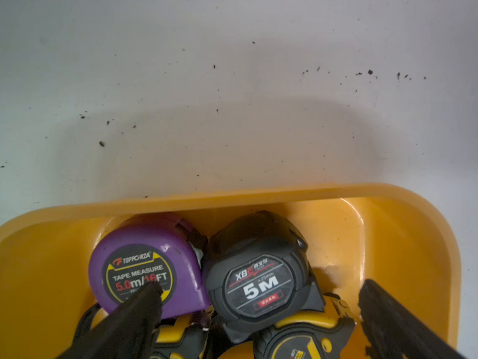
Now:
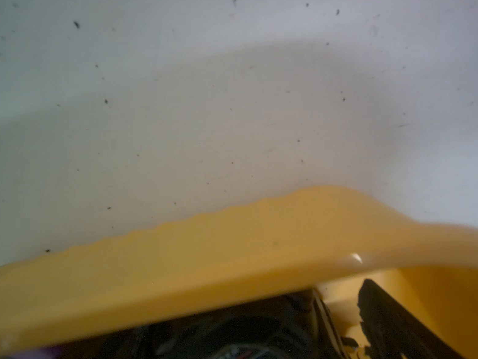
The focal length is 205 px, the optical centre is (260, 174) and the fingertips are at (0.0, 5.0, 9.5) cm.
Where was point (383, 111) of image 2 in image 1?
[374, 148]
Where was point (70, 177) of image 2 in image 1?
[179, 150]
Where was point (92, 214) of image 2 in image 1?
[184, 177]
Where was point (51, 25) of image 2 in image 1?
[199, 63]
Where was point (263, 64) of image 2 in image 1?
[312, 109]
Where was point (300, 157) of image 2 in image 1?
[323, 166]
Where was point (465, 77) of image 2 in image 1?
[422, 138]
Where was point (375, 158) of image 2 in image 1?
[367, 175]
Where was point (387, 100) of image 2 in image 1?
[377, 142]
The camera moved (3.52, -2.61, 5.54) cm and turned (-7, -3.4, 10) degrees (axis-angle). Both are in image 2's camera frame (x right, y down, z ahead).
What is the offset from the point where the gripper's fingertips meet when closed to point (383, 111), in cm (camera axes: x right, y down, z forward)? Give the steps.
Same point in image 1: (374, 148)
Lens distortion: small, but non-square pixels can throw off triangulation
Depth: about 9.1 cm
Right of the camera: about 5.4 cm
Down from the camera: about -2.6 cm
Offset = (right, down, depth) - fingertips = (5.4, -2.6, 9.1) - (0.0, 5.0, 9.5) = (5.4, -7.6, -0.4) cm
Between the fingers? no
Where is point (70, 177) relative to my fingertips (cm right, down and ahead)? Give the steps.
Same point in image 1: (179, 150)
Lens distortion: small
Without the rotation = (179, 150) rotated by (7, 3.4, -10) degrees = (186, 139)
Disparity in x = 186 - 70 = 116 px
Pixels from centre = 186 - 260 = -74 px
Depth = (focal length * move right - pixels from centre * move ahead) / disparity = (205 * 3.52 - (-74) * 5.54) / 116 = (721.6 - (-409.96)) / 116 = 1131.56 / 116 = 9.8 cm
Right of the camera = (x - centre x) * depth / focal length = (70 - 260) * 9.8 / 205 = -9.1 cm
Down from the camera = (y - centre y) * depth / focal length = (177 - 174) * 9.8 / 205 = 0.1 cm
Offset = (right, down, depth) - fingertips = (-9.1, 0.1, 9.8) - (0.0, 5.0, 9.5) = (-9.1, -4.9, 0.3) cm
Between the fingers? no
